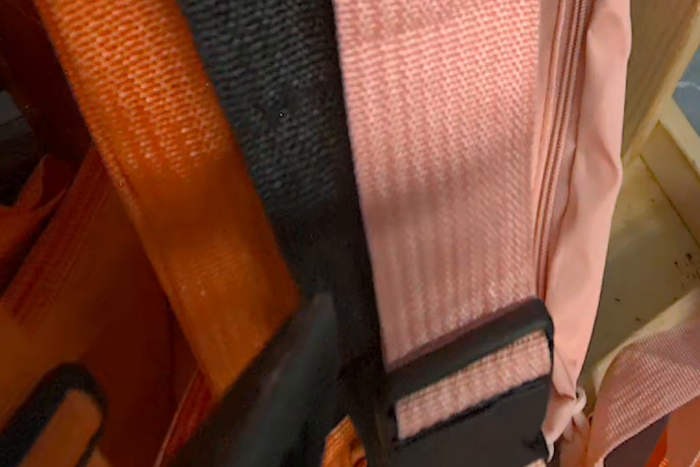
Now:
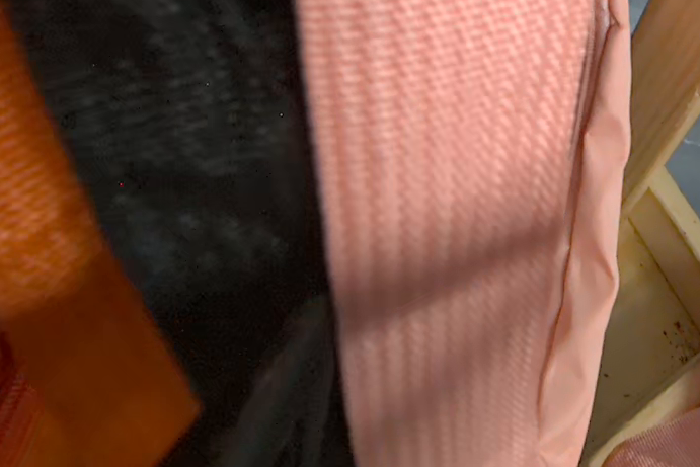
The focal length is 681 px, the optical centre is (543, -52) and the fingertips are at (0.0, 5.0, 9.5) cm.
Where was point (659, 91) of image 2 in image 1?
[665, 8]
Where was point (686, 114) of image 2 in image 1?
[690, 33]
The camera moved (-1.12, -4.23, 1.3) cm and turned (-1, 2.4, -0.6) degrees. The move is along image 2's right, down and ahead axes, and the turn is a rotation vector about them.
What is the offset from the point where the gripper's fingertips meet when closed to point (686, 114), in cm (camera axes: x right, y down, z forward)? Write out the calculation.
Match in image 1: (690, 33)
Lens distortion: small
Without the rotation = (690, 33) rotated by (1, -2.4, 0.6) degrees = (659, 22)
Disparity in y = 22 - 114 = -92 px
Pixels from centre = 22 - (-52) = 74 px
Depth = (focal length · move down - pixels from centre · move ahead) / disparity = (681 · (-4.23) - 74 · 1.3) / (-92) = (-2880.63 - 96.2) / (-92) = -2976.83 / (-92) = 32.4 cm
Right of the camera ≈ 6.8 cm
Down from the camera ≈ 7.4 cm
Offset = (right, down, depth) - fingertips = (6.8, 7.4, 32.4) - (0.0, 5.0, 9.5) = (6.8, 2.4, 22.9) cm
Is that point where the fingertips would close? no
